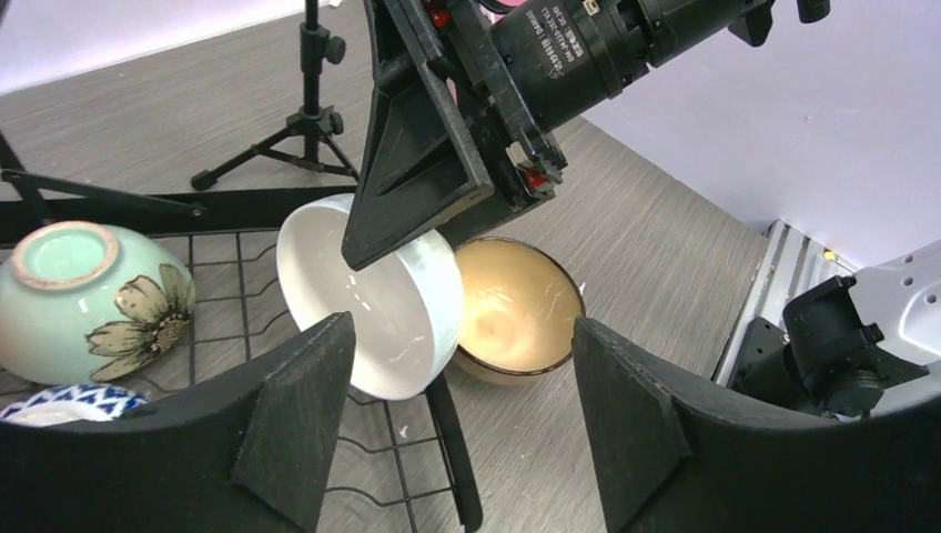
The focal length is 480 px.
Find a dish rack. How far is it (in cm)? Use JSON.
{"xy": [400, 471], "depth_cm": 33.6}
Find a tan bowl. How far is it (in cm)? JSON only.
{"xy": [524, 304], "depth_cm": 43.5}
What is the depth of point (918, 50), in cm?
48.5
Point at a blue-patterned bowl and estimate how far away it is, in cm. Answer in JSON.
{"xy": [63, 404], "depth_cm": 25.9}
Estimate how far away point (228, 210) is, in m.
0.391
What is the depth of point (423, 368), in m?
0.250
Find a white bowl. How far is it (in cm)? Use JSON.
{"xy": [403, 294], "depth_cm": 26.2}
